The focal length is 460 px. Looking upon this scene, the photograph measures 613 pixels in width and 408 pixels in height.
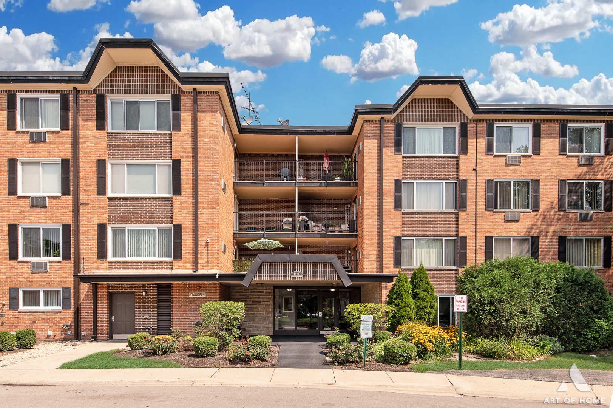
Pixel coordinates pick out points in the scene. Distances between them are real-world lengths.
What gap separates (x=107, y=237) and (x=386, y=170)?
12.4 meters

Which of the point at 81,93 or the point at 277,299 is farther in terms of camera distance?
the point at 277,299

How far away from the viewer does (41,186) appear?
19.8 m

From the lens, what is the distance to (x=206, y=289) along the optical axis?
19.4m

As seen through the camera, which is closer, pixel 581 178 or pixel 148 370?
pixel 148 370

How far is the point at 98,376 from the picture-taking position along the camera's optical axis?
12.9 metres

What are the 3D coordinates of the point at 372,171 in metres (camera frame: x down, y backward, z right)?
(-1.47, -21.09, 2.99)

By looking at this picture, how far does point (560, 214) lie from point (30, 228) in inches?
918

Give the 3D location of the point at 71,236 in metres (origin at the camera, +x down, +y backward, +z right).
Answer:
(1.38, -19.50, -9.91)

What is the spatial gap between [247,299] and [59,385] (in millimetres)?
12134

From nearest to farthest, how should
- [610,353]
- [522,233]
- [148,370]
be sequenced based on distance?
[148,370], [610,353], [522,233]

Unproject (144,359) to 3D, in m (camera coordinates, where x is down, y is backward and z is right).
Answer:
(5.05, -15.05, -5.26)

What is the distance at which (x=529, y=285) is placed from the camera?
58.2 feet

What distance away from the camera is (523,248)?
21000mm

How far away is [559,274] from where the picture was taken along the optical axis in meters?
18.2

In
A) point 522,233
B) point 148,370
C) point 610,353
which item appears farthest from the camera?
point 522,233

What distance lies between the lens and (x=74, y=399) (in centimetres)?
1088

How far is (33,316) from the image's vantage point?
19188 mm

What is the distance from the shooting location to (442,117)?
69.7ft

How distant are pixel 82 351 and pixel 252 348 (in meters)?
6.49

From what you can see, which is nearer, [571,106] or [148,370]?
[148,370]

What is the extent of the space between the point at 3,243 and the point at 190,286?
808 cm

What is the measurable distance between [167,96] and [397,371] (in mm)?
14255
